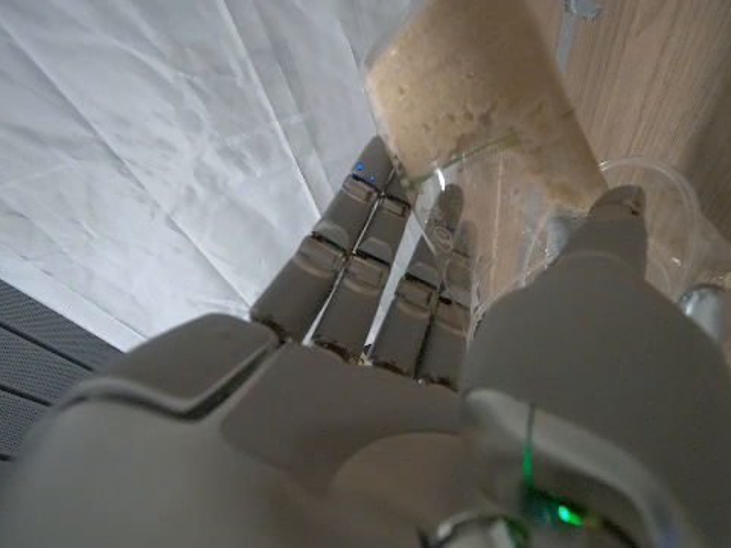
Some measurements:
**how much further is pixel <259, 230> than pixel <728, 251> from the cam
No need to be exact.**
0.49 m

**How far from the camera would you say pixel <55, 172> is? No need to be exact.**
0.55 m

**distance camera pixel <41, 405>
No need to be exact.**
1.34 m

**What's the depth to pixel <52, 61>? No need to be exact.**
0.47 m

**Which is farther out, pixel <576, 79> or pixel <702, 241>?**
pixel <576, 79>

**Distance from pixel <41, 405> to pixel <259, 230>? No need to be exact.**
1.25 m

